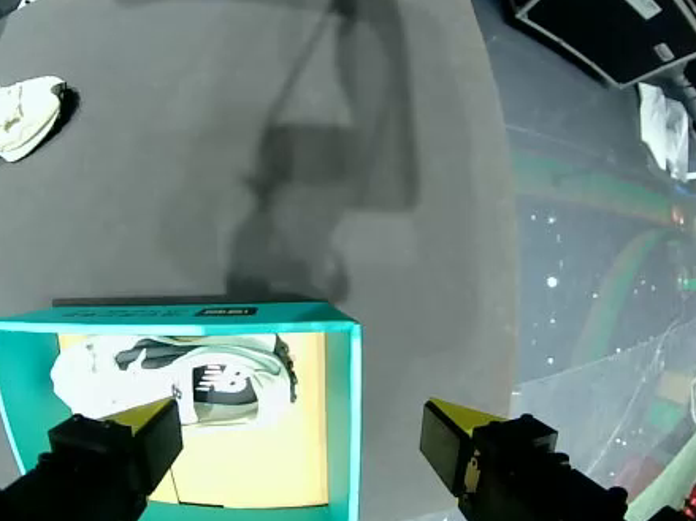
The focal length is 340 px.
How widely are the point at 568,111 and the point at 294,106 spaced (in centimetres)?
179.7

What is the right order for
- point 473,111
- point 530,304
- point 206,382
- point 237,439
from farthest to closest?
1. point 530,304
2. point 473,111
3. point 237,439
4. point 206,382

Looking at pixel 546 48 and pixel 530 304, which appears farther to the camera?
pixel 546 48

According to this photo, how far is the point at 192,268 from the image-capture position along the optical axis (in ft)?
1.168

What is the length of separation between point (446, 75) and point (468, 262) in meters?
0.277

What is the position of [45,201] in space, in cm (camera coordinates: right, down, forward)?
(-40.4, -9.0, 31.1)

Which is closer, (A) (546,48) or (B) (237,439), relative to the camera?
(B) (237,439)

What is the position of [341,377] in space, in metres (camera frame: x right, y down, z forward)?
(-0.005, 0.105, 0.289)

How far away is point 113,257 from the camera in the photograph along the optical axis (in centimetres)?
33.5

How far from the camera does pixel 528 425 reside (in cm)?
8.0

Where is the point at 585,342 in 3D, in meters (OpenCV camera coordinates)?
(1.269, 0.400, 1.407)

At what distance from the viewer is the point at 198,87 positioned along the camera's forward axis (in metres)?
0.359

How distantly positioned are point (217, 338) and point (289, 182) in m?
0.193

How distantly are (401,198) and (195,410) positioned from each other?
33.7 centimetres

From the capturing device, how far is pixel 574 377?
1386mm

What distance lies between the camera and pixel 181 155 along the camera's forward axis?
0.355m

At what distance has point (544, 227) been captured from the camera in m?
1.343

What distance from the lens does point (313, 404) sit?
0.376 meters

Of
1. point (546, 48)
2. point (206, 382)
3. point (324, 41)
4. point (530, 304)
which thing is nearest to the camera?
point (206, 382)

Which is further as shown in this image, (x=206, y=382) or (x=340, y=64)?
(x=340, y=64)

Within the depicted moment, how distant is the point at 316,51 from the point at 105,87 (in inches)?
11.75

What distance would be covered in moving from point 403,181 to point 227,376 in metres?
0.306

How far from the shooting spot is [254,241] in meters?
0.372
